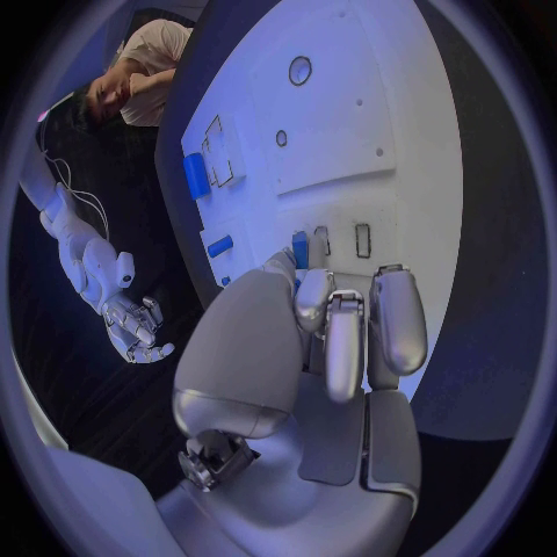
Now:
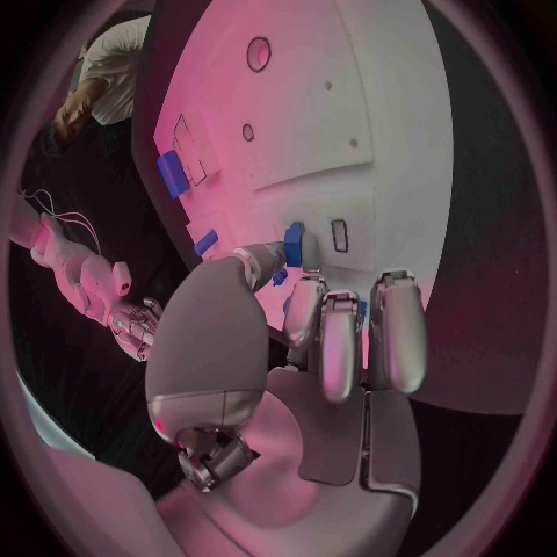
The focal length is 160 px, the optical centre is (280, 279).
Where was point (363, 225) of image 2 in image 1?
[386, 229]
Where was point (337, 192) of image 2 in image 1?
[361, 197]
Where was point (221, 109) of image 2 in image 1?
[256, 116]
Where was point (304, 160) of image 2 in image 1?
[333, 166]
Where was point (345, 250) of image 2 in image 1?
[367, 255]
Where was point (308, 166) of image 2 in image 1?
[336, 171]
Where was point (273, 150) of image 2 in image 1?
[304, 155]
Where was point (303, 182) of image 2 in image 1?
[329, 188]
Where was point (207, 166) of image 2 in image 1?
[235, 167]
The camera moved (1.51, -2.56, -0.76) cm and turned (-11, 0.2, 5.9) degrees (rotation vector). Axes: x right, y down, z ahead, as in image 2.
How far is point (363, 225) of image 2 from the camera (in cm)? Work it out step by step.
Match in image 1: (386, 229)
Lens distortion: too large to triangulate
Depth by eye ≈ 10.0 cm
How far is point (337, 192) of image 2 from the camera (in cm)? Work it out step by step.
Match in image 1: (361, 197)
Lens distortion: too large to triangulate
Depth by eye ≈ 10.1 cm
